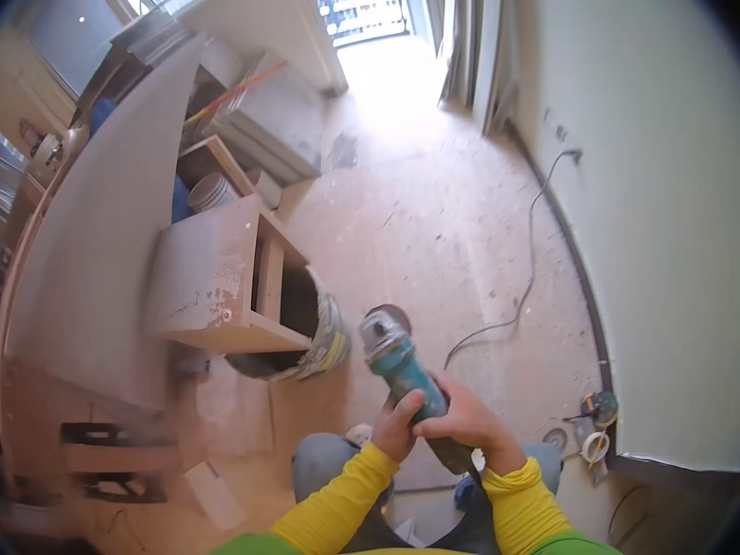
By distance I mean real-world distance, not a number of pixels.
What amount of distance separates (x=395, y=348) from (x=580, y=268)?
821 mm

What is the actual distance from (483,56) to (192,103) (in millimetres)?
1232

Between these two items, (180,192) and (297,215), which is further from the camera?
(297,215)

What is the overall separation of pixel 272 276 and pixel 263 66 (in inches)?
44.49

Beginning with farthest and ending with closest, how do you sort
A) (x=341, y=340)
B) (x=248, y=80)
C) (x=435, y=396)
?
(x=248, y=80) > (x=341, y=340) > (x=435, y=396)

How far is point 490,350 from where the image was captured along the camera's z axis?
2.635 ft

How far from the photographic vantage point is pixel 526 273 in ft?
2.79

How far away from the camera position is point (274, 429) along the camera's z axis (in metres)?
0.84

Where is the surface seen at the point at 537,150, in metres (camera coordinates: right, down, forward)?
(0.648, -0.487, 0.885)

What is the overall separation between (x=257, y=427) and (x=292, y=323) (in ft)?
1.86

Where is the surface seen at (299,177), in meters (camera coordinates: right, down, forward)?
(-0.306, -0.441, 1.186)

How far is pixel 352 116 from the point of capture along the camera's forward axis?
139.0 cm

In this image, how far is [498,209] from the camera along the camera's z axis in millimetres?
968

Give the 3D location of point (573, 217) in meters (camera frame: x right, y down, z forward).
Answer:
(0.692, -0.202, 0.776)

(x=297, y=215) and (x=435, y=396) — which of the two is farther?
(x=297, y=215)

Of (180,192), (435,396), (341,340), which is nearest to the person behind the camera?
(435,396)

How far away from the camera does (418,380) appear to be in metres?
0.36

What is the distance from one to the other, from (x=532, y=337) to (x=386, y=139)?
104.7cm

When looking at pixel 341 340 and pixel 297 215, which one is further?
pixel 297 215

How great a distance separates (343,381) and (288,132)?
3.505ft

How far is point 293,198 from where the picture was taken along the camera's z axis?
1204 mm

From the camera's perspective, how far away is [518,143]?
1.06 m

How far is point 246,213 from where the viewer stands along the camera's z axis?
0.43m
